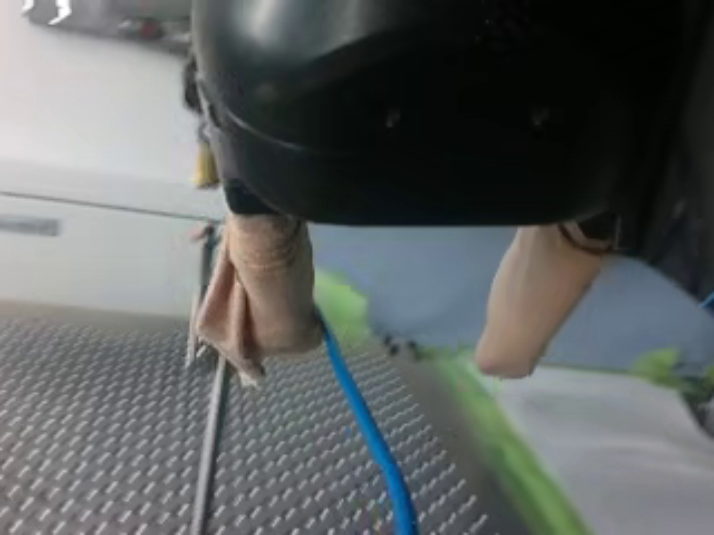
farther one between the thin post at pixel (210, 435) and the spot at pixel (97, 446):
The spot at pixel (97, 446)
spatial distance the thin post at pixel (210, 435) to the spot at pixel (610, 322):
75.8 centimetres
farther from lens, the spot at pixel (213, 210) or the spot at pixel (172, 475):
The spot at pixel (213, 210)
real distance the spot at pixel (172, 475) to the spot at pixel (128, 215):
78.0 centimetres
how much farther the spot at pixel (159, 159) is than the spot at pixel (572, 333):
46.0 centimetres
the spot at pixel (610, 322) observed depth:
94.1 centimetres
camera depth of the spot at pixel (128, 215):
111.1 centimetres
